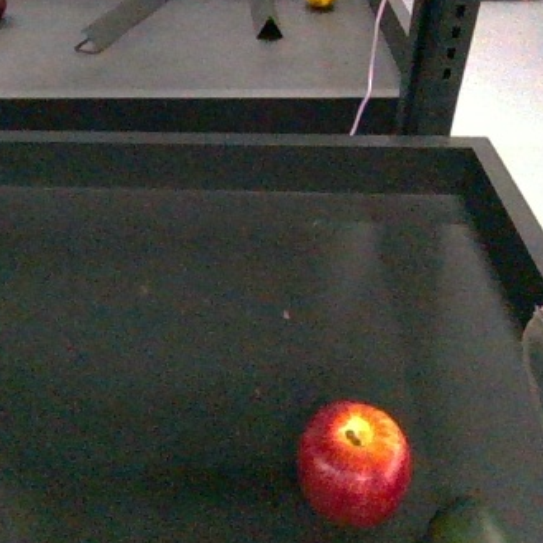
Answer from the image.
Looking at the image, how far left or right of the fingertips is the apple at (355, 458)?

Right 9.7 centimeters.

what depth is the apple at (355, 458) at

About 44.4 centimeters.

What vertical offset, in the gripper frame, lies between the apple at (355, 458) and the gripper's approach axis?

Down 31.6 centimeters.

